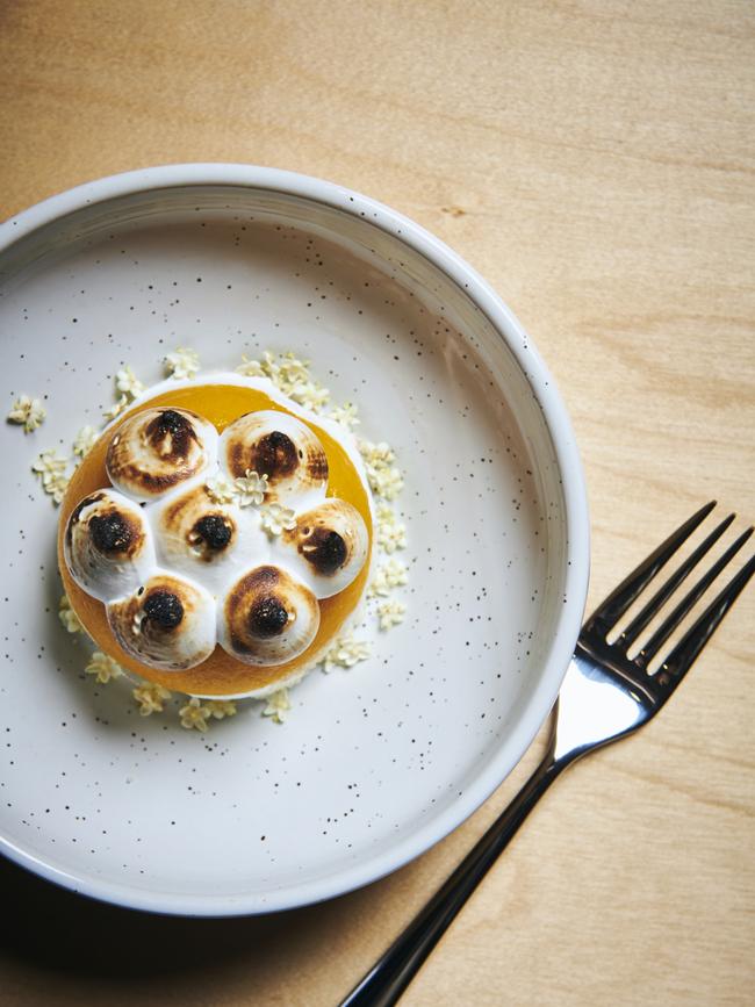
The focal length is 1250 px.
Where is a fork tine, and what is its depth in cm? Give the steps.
Location: (671, 584)
Endpoints: (622, 645), (732, 515)
Apparent size = sqrt((732 - 622)^2 + (645 - 515)^2) = 170 px
Physical size: about 4.5 cm
Distance = focal length * physical size / apparent size = 1250 * 4.5 / 170 = 33.1 cm
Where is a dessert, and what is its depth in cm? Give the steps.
Location: (223, 536)
Endpoints: (7, 417), (404, 605)
Apparent size = sqrt((404 - 7)^2 + (605 - 417)^2) = 439 px
Physical size: about 10.5 cm
Distance = focal length * physical size / apparent size = 1250 * 10.5 / 439 = 29.9 cm
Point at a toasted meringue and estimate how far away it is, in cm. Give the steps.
Location: (207, 537)
Endpoints: (149, 510), (264, 561)
Apparent size = sqrt((264 - 149)^2 + (561 - 510)^2) = 126 px
Physical size: about 2.9 cm
Distance = focal length * physical size / apparent size = 1250 * 2.9 / 126 = 28.8 cm
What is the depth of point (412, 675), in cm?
33.1
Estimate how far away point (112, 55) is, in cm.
33.8
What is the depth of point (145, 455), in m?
0.295
